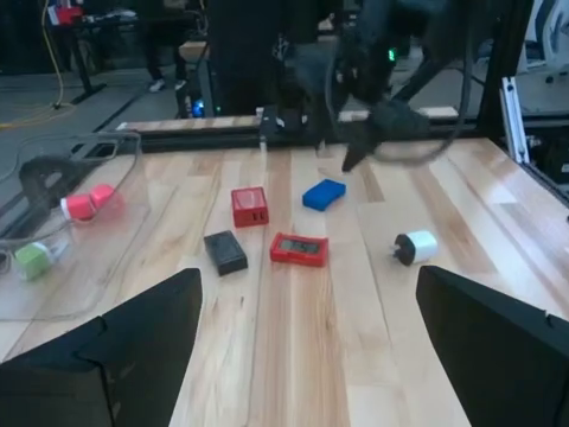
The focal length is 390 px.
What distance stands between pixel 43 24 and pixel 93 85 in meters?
0.731

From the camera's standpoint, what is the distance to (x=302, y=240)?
0.459 meters

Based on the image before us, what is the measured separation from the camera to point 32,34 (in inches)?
164.95

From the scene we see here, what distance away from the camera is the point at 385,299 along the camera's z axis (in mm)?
390

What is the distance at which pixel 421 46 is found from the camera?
34.0 cm

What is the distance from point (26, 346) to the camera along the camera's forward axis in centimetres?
36.2

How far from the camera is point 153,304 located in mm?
79

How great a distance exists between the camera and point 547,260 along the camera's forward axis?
1.395 feet

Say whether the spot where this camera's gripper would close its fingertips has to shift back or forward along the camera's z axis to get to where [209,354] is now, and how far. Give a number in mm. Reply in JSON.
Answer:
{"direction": "forward", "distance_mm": 236}

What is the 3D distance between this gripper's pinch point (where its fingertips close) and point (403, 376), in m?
0.252

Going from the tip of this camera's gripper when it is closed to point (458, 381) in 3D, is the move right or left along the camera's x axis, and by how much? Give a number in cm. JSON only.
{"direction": "right", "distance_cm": 3.1}

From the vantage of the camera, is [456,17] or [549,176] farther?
[549,176]

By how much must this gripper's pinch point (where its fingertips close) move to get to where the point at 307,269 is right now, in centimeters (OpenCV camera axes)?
(1.7, 4.4, 32.5)

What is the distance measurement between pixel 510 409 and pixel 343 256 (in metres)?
0.381

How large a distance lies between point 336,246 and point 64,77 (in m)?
5.167

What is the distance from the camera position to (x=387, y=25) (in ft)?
1.176

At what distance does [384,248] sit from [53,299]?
365 mm

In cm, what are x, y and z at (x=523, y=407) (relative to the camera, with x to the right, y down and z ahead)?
(4.3, 3.5, 6.8)

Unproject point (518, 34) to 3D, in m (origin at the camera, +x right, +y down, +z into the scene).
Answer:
(0.383, -0.292, 0.628)

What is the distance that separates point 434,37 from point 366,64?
0.072 metres

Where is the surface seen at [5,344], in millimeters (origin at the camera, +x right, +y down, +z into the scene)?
(-273, 128, 366)

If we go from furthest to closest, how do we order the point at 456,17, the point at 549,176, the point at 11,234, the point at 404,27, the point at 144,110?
the point at 144,110
the point at 549,176
the point at 11,234
the point at 404,27
the point at 456,17

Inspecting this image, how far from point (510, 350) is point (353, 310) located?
0.318 meters

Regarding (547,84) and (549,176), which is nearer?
(549,176)

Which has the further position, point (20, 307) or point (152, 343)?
point (20, 307)

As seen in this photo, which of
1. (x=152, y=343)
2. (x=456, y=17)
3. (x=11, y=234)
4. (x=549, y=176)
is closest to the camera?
(x=152, y=343)

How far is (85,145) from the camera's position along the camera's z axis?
70.1 centimetres
